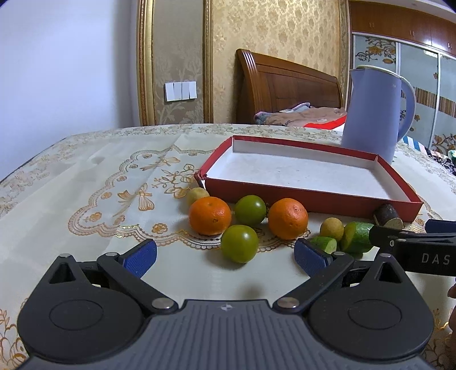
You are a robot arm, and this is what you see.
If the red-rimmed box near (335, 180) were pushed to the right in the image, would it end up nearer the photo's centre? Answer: no
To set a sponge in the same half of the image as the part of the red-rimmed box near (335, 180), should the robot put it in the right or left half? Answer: right
